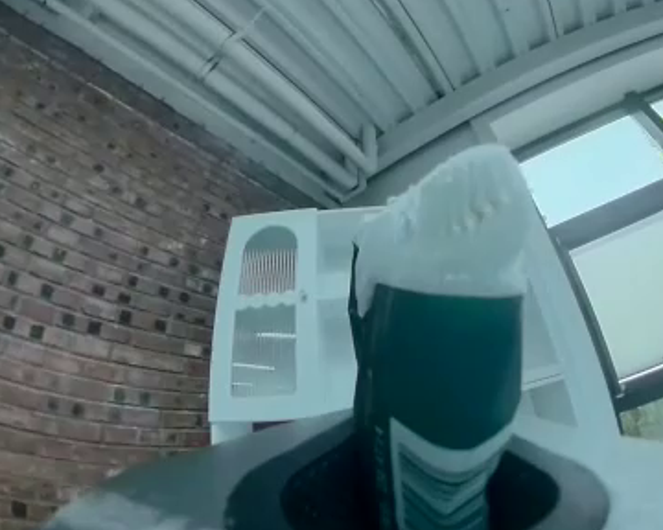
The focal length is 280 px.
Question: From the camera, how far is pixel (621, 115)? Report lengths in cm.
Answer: 93.9cm

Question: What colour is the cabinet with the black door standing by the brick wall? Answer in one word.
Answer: White

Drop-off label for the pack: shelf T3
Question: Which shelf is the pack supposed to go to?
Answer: Shelf T3

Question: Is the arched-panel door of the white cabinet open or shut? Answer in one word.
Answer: Shut

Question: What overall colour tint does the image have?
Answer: A cool, bluish-green tint

